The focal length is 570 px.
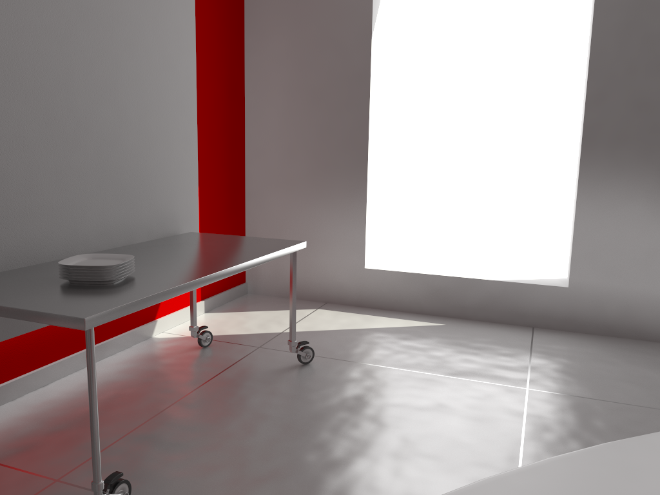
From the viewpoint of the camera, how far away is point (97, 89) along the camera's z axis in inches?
101

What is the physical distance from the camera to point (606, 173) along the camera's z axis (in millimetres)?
3574

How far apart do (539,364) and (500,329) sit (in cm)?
64

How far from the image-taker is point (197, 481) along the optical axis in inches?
78.6

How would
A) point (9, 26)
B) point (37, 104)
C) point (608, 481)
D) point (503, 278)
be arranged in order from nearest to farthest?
1. point (608, 481)
2. point (9, 26)
3. point (37, 104)
4. point (503, 278)

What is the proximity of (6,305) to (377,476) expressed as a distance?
1347 mm

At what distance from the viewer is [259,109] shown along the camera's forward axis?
4.35 metres

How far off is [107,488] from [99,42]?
6.13ft

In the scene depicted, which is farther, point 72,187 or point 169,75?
point 169,75

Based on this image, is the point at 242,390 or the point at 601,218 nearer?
the point at 242,390

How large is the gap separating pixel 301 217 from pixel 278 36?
135cm

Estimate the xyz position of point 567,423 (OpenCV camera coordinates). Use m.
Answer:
(1.03, 0.77, 2.49)

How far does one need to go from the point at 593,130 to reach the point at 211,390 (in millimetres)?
2753

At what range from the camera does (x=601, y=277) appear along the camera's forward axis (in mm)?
3672

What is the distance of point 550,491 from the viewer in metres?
0.46

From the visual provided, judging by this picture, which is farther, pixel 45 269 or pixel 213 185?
pixel 213 185

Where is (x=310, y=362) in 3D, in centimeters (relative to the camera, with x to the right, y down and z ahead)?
(-10, 63, 315)

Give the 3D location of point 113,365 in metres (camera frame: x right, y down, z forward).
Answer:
(-1.15, 0.63, 3.05)

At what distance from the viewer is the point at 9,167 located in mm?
2177

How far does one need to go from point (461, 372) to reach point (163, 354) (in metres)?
1.65

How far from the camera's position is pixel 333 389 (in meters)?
2.79

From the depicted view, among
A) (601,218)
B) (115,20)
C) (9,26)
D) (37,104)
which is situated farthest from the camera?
(601,218)

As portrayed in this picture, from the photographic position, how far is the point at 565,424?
2.48 m
